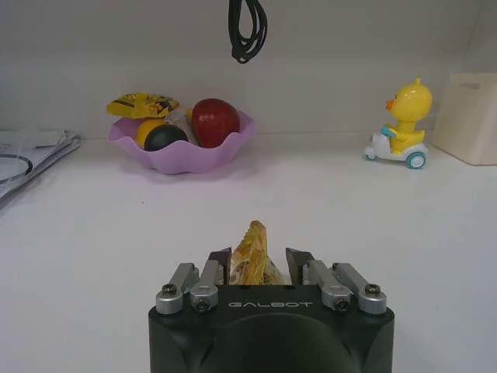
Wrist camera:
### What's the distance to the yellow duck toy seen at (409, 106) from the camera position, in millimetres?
418 millimetres

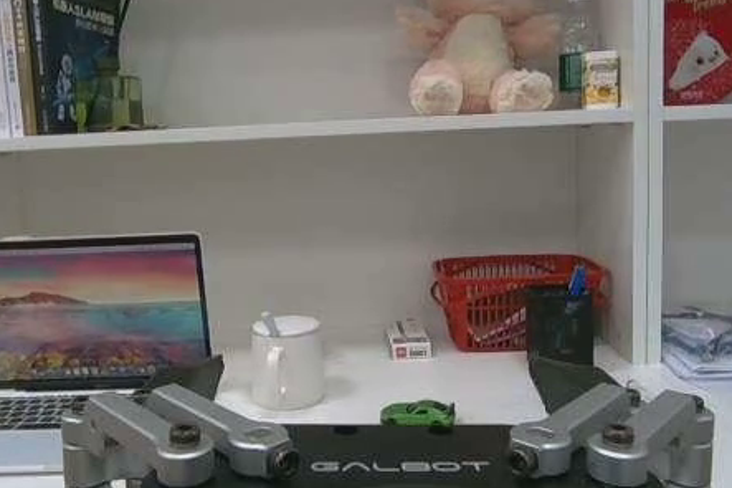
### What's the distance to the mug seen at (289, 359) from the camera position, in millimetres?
768 millimetres

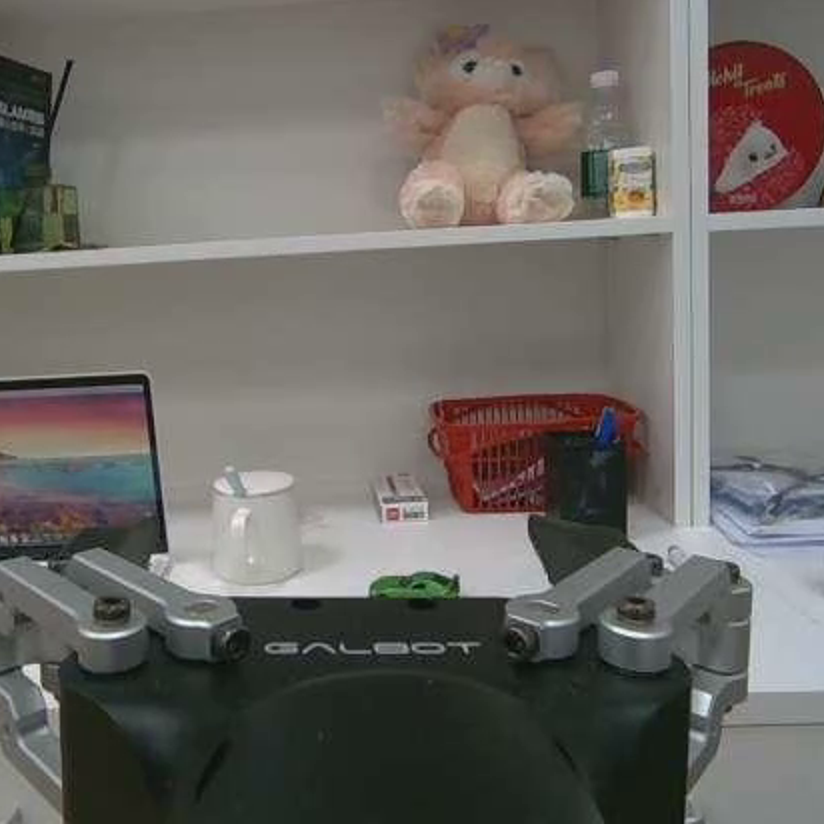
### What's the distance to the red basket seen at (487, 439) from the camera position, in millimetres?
926 millimetres

